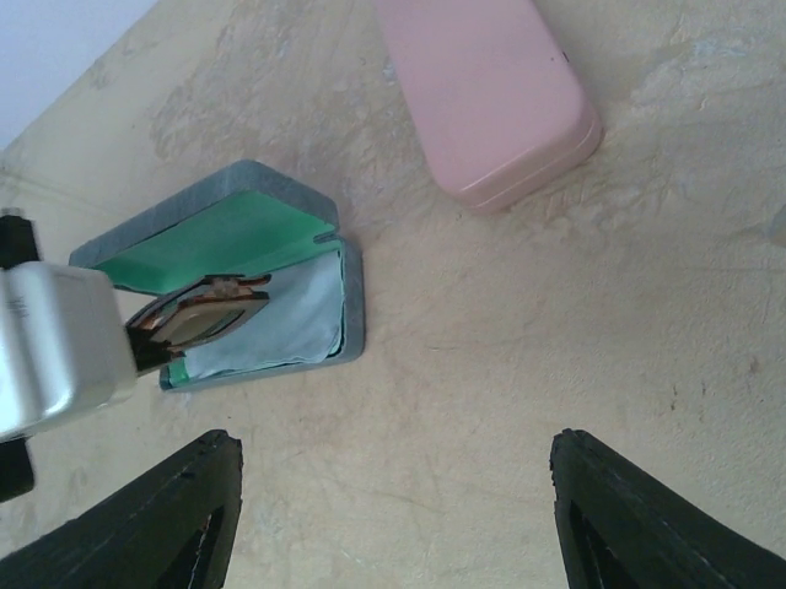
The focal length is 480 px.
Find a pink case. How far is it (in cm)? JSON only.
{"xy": [506, 119], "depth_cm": 19.5}
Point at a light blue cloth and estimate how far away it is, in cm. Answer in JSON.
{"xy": [296, 330], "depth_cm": 27.2}
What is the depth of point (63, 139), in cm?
58.6
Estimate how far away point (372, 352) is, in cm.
24.5
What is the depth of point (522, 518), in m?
0.186
